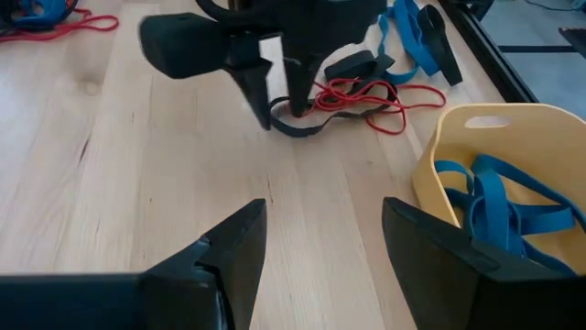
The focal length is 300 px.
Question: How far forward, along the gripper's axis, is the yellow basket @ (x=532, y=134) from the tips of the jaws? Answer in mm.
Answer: ~171 millimetres

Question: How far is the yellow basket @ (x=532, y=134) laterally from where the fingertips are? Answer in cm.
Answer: 21.3 centimetres right

